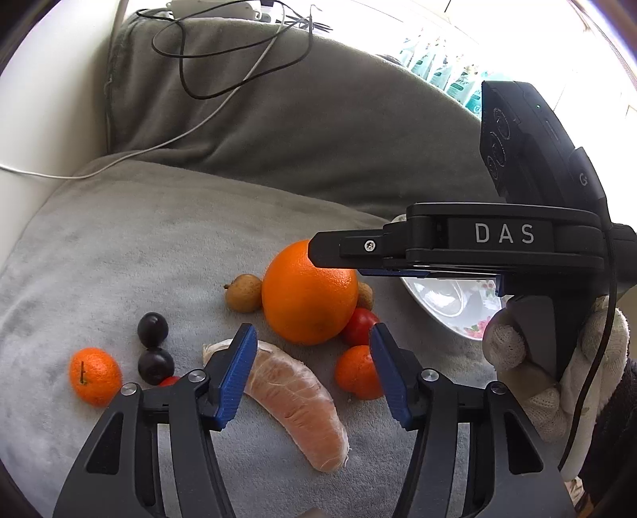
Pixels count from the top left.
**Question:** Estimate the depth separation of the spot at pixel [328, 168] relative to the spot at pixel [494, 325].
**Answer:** 0.201 m

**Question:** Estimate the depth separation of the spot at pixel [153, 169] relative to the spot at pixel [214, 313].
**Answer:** 0.063 m

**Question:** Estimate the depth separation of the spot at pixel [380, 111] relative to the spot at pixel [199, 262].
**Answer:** 0.057 m

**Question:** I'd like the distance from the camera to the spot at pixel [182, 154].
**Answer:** 0.259 m

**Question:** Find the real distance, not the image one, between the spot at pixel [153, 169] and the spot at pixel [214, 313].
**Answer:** 0.198 m

